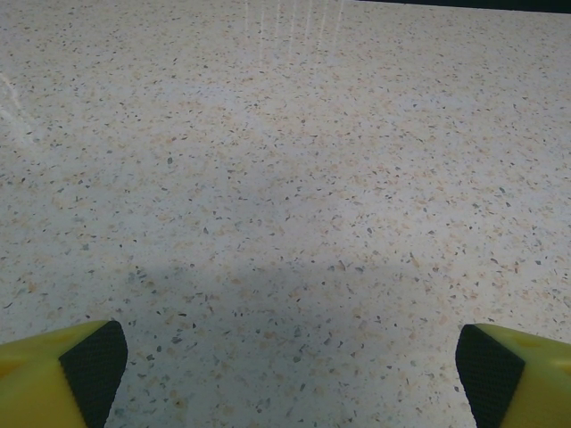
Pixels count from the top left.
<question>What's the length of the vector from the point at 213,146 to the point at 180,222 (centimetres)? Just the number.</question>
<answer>6.1</answer>
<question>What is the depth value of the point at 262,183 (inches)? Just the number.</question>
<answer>8.3</answer>
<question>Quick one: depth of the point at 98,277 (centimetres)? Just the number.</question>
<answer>16.7</answer>
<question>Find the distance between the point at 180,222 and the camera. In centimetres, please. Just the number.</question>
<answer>18.9</answer>
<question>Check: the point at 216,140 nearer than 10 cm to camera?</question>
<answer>no</answer>
